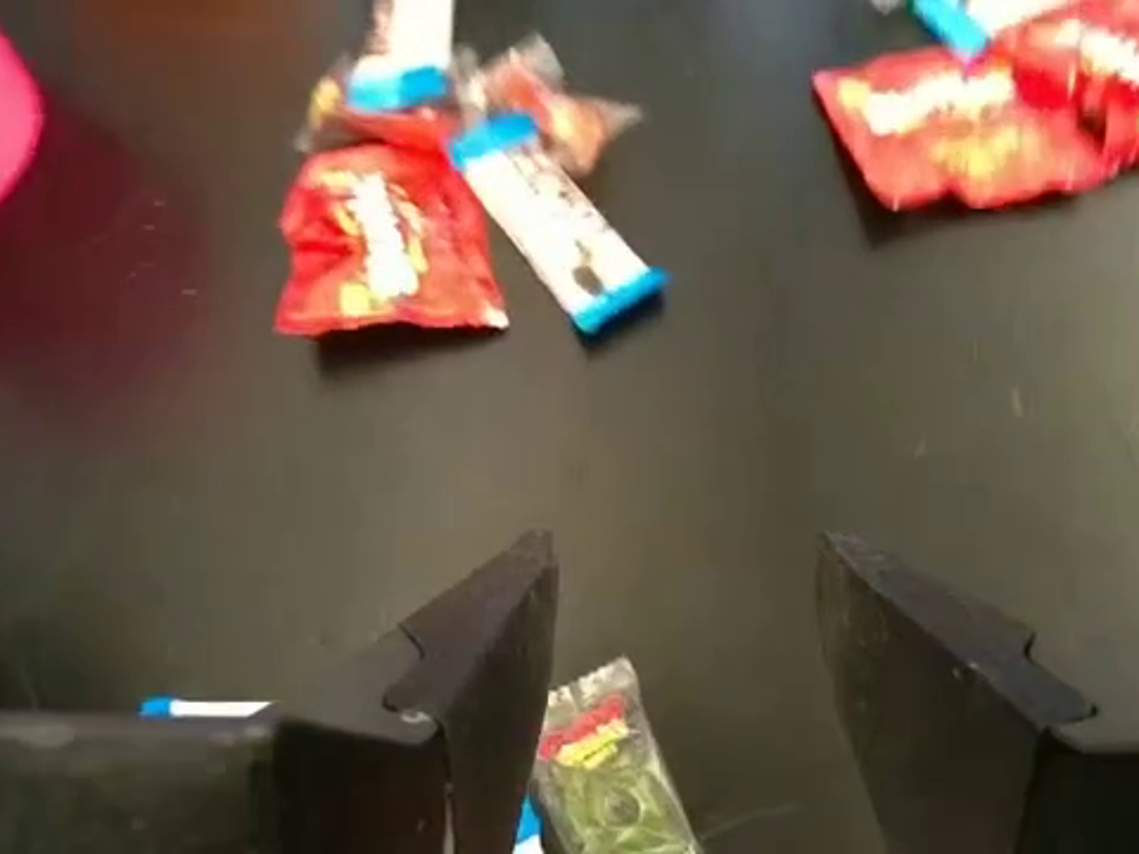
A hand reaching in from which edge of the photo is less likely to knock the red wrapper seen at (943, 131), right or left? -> left
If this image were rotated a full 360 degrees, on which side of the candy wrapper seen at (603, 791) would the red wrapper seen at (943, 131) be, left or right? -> right
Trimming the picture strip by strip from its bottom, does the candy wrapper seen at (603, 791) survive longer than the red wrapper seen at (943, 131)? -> no
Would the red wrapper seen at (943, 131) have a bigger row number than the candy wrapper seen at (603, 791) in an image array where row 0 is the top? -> no
